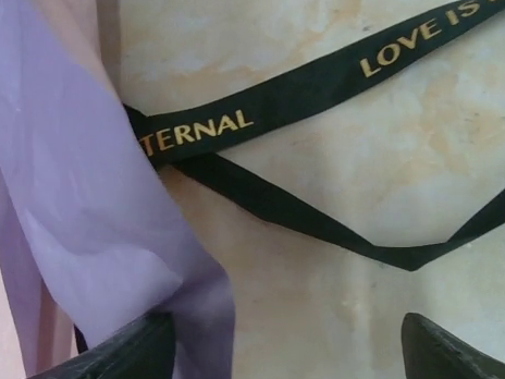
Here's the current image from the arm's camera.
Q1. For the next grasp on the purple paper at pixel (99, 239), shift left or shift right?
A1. left

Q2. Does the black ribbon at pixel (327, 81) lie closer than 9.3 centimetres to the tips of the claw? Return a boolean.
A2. false

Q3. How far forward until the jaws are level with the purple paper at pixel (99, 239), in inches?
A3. 0.4

